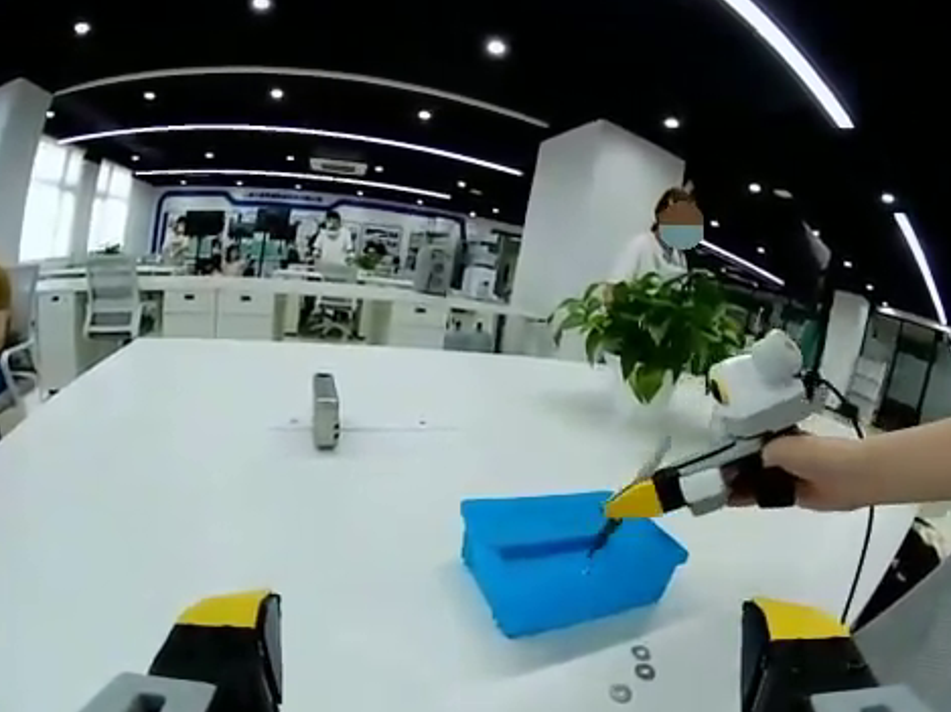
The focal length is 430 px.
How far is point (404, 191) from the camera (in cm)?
500.1
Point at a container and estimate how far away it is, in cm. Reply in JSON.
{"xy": [526, 546], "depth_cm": 37.8}
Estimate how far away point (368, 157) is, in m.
4.663
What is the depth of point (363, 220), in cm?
496.9
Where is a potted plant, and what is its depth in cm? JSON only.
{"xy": [666, 329], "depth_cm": 71.5}
